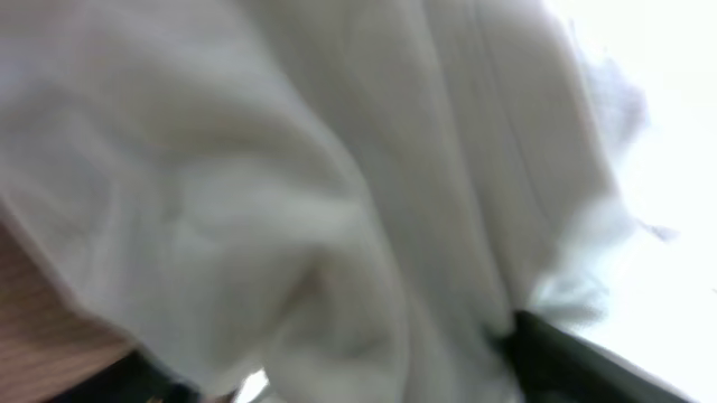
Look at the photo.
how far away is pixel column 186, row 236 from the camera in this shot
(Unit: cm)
Somewhere near 7.9 centimeters.
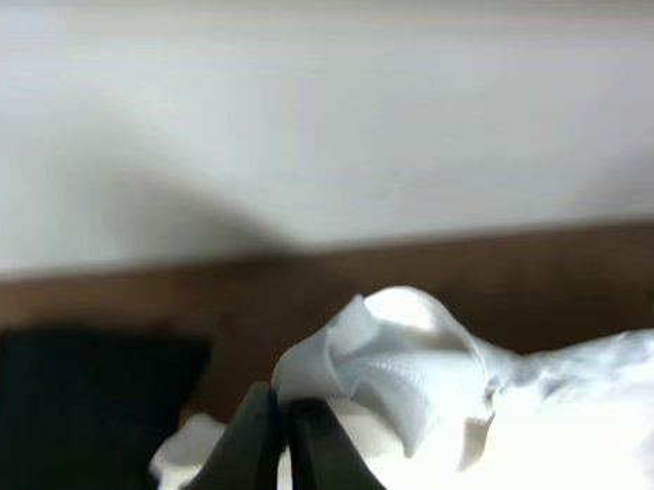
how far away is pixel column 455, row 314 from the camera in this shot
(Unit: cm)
Somewhere near 67.6 centimeters.
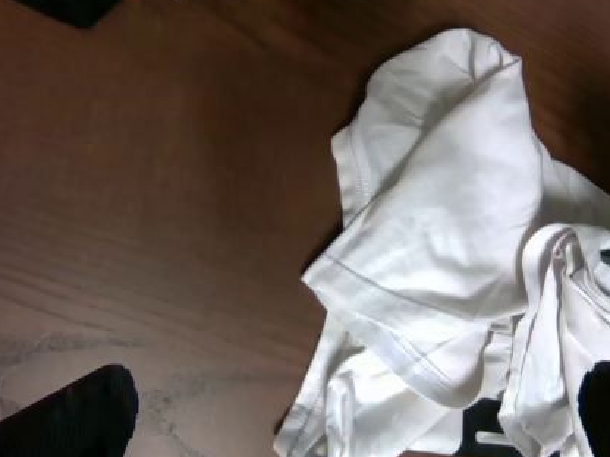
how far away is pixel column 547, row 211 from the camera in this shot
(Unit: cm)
Somewhere near 32.4 centimeters.
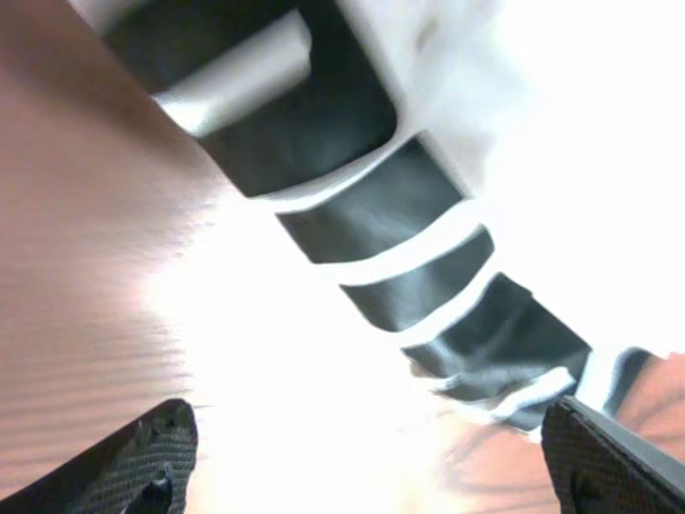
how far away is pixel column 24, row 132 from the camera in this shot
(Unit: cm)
Somewhere near 13.3 centimeters.
